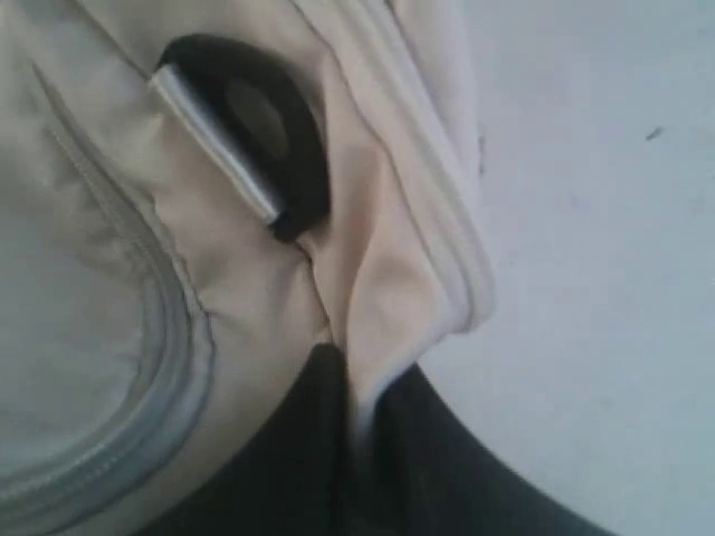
Operator: How far off is point 597,345 from whoever took this picture?
Robot: Its depth is about 245 millimeters.
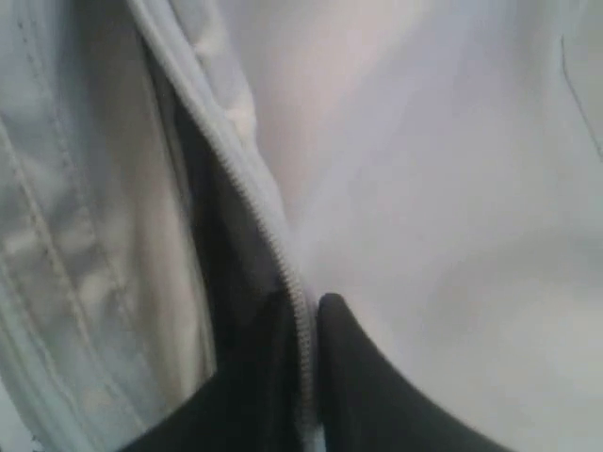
Operator: How far off is point 347,432 from whoever took this picture?
Robot: Its depth is about 64 millimeters.
